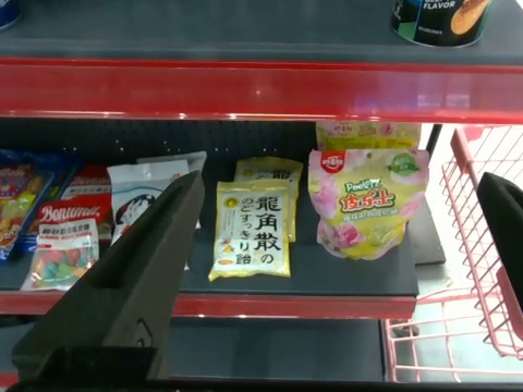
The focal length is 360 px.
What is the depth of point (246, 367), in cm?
88.8
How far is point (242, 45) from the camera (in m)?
0.242
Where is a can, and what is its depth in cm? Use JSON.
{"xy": [442, 16], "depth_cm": 22.9}
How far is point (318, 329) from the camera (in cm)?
94.2
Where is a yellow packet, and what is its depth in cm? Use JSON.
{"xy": [250, 231], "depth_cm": 61.7}
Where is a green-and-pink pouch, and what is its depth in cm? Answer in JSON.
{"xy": [369, 201], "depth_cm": 52.9}
